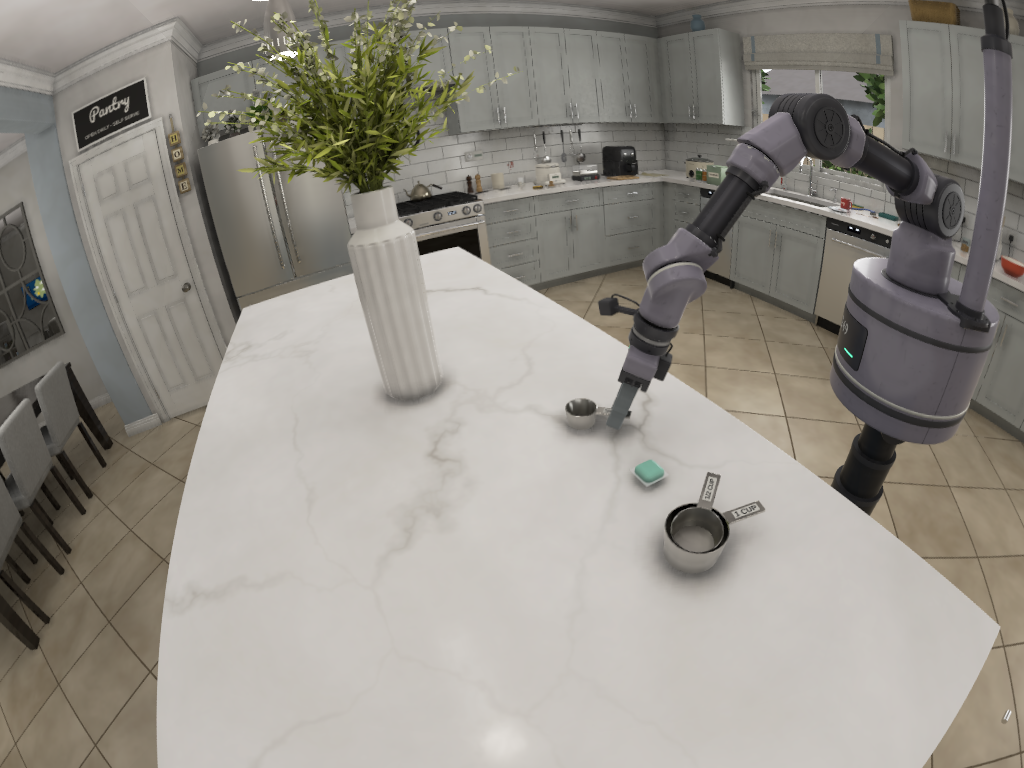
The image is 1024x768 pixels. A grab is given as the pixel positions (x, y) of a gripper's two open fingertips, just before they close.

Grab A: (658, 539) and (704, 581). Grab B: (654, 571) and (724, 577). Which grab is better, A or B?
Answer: A

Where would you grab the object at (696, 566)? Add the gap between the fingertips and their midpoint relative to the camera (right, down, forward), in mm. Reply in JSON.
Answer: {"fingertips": [[655, 554], [720, 570]], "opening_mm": 86, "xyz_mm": [215, 219, 490]}

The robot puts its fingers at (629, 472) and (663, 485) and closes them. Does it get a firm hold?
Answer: Yes

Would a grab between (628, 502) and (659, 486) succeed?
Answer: No

